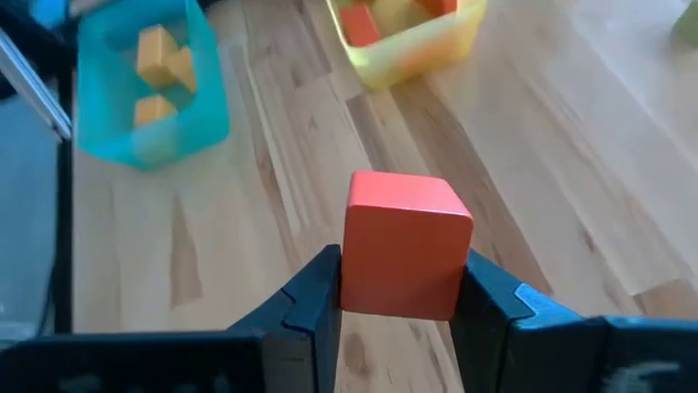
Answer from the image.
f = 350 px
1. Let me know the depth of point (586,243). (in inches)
10.3 inches.
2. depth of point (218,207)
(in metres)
0.340 metres.
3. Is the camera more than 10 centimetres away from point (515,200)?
Yes.
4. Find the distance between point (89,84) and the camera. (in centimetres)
35.6 centimetres.
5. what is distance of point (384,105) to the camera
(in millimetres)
341 millimetres.
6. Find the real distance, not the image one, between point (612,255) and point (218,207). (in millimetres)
331 millimetres.
